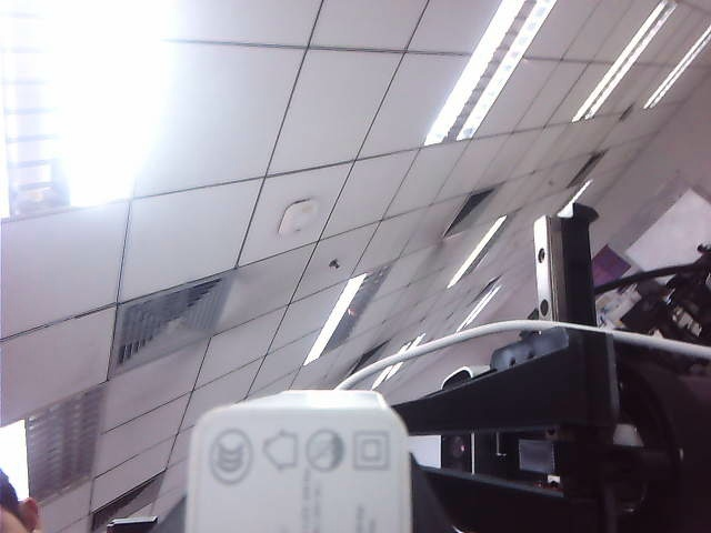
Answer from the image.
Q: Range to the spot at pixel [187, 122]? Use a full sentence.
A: The spot at pixel [187, 122] sits 172 cm from the camera.
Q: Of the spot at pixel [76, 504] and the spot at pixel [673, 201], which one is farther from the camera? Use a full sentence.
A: Of the spot at pixel [673, 201] and the spot at pixel [76, 504], the more remote from the camera is the spot at pixel [673, 201].
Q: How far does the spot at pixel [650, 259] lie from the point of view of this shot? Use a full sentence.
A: Along the camera's viewing axis, the spot at pixel [650, 259] is 682 cm out.
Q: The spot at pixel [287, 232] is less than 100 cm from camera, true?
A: nope
